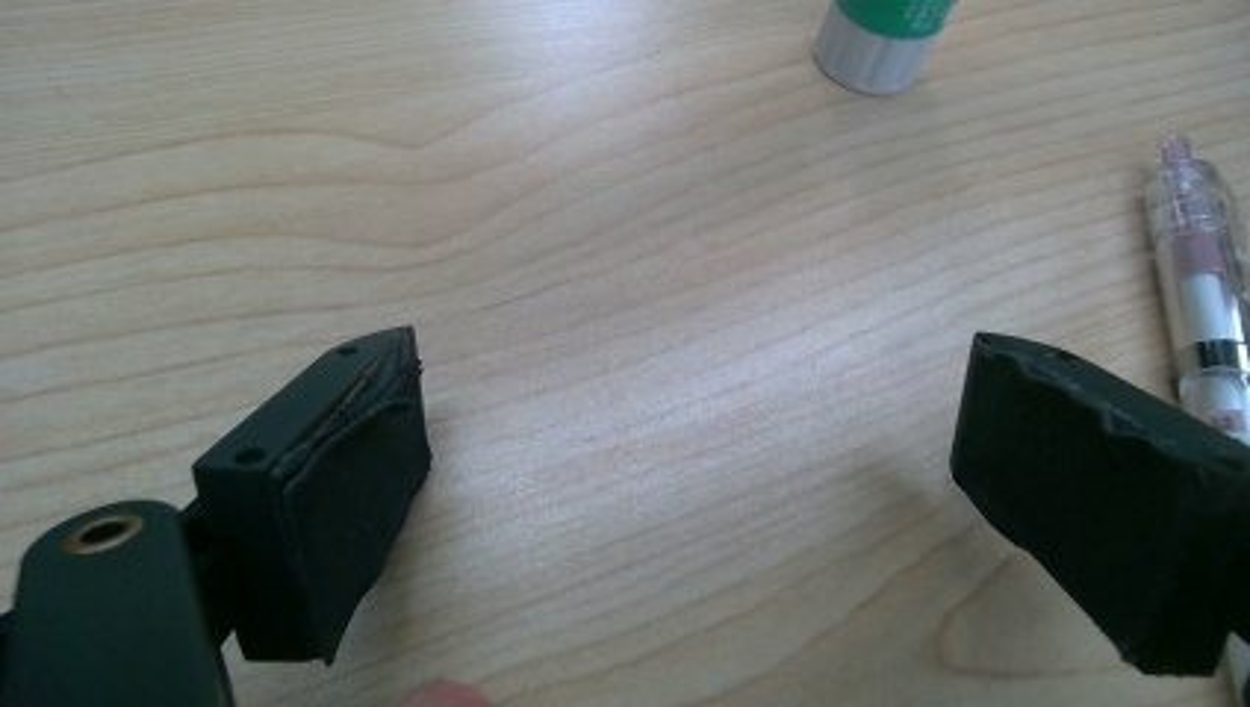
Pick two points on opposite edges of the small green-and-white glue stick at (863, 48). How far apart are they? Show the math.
True size ≈ 2.4 cm
Opposite edges: (815, 48), (930, 48)
Apparent size = 930 − 815 = 115 px
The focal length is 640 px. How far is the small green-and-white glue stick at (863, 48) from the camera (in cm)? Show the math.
Distance = focal length × true size / apparent size = 640 × 2.4 / 115 = 13.4 cm
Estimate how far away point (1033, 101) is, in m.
0.148
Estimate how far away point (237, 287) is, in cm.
11.3
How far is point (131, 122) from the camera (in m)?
0.128
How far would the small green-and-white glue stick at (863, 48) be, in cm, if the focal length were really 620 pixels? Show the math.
Distance = focal length × true size / apparent size = 620 × 2.4 / 115 = 12.9 cm
